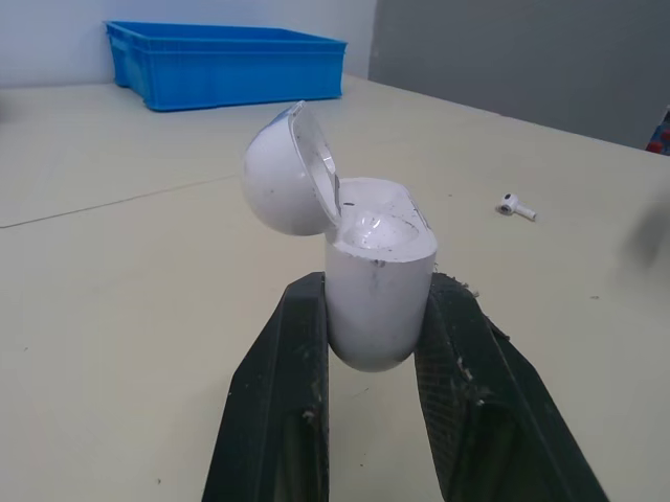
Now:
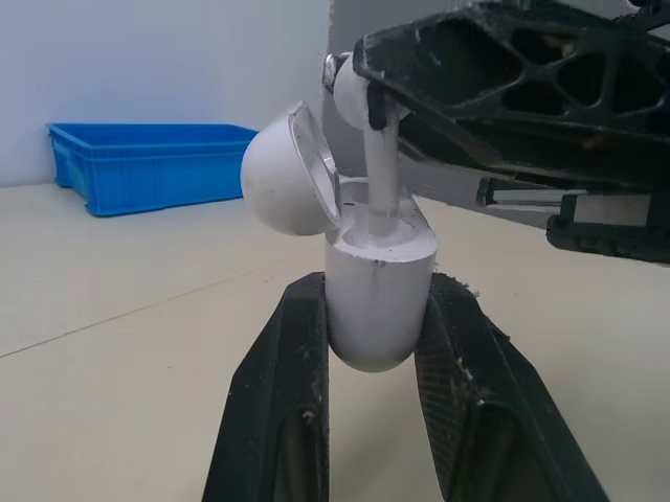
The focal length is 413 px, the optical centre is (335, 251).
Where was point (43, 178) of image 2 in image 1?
[102, 78]
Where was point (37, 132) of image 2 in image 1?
[95, 30]
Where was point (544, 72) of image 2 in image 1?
moved
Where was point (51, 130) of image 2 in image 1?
[109, 26]
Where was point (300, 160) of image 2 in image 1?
moved
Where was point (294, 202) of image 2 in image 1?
moved
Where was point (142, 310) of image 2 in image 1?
[199, 195]
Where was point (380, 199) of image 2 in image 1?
moved
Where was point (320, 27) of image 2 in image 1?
out of view
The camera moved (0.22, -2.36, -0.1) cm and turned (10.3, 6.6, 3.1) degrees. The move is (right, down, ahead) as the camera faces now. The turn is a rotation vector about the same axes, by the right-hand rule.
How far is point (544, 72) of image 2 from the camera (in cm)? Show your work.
Same point in image 1: it moved, so can't triangulate
Estimated depth ≈ 6.2 cm
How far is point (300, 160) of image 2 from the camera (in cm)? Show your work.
Same point in image 1: it moved, so can't triangulate
Estimated depth ≈ 6.5 cm
